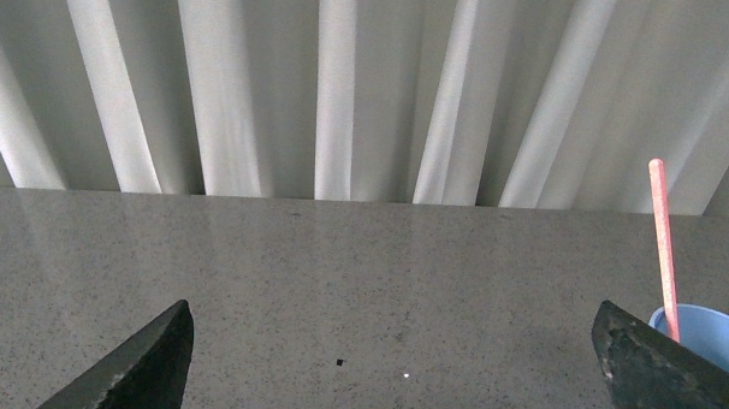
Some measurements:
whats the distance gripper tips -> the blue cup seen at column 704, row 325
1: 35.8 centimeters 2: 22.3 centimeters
1
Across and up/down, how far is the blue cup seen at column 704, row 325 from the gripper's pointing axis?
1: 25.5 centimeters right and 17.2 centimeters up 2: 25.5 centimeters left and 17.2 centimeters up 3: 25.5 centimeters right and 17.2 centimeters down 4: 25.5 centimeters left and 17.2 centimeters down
3
